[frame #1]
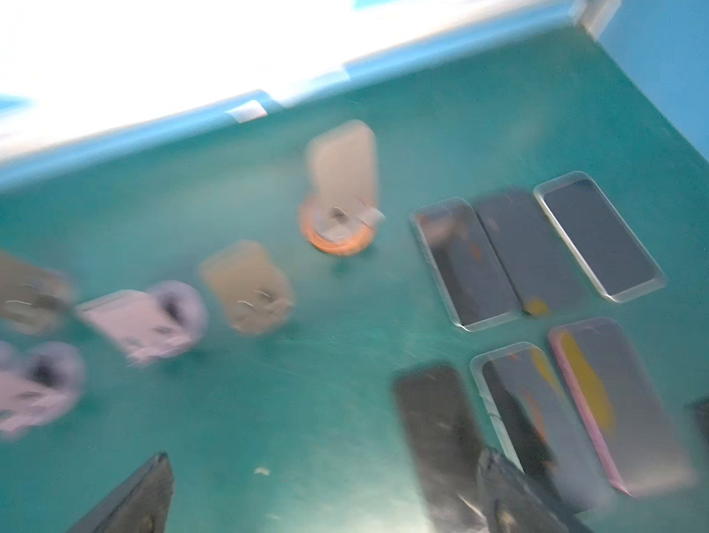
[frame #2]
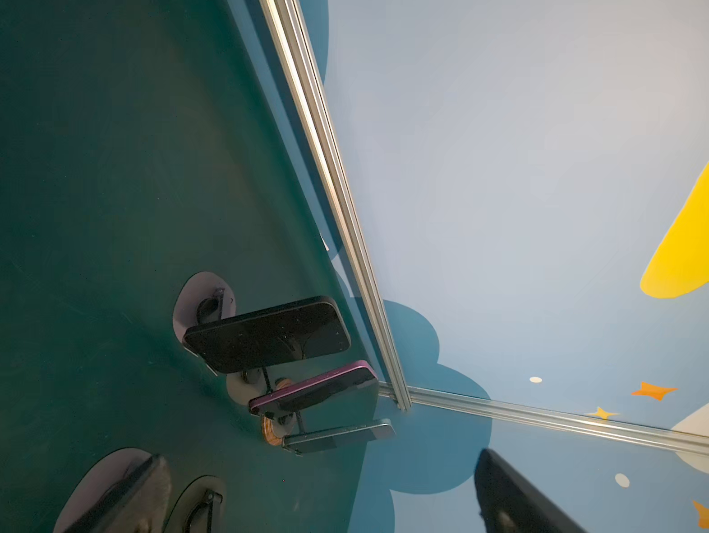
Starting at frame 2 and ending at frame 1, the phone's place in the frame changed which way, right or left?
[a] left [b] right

[b]

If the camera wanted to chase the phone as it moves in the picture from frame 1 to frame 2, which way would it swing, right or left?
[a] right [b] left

[b]

